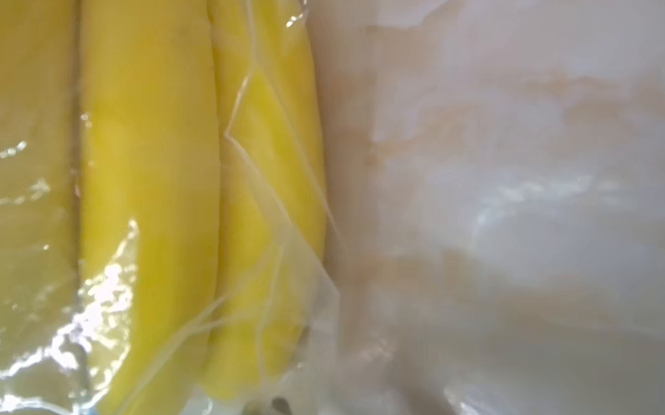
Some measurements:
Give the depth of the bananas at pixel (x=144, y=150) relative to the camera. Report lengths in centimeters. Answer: 6.9cm
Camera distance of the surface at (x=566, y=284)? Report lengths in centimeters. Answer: 8.2cm
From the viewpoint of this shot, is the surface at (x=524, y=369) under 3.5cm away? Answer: nope
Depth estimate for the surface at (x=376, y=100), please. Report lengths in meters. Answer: 0.096m
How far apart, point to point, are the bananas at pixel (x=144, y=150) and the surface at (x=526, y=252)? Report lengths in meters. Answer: 0.072m
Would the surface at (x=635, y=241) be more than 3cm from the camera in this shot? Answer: yep
